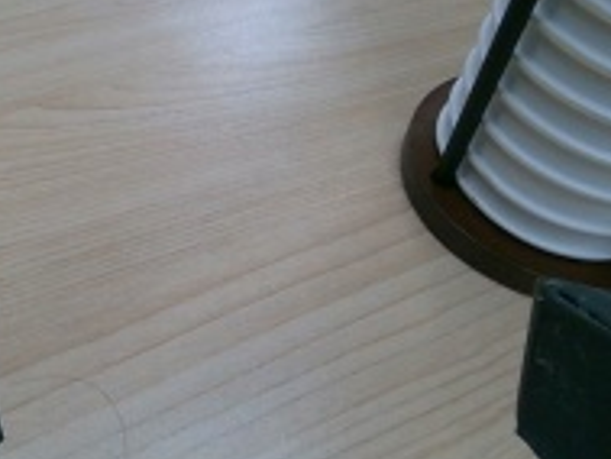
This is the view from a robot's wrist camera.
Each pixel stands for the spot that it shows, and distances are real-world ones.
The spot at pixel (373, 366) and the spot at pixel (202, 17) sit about 17.6 cm from each other.
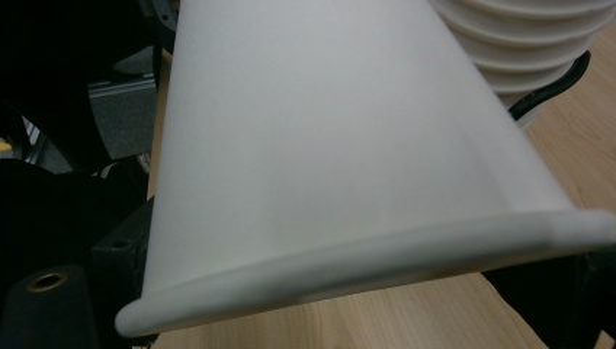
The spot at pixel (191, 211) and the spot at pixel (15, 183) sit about 31.5 cm from each other.
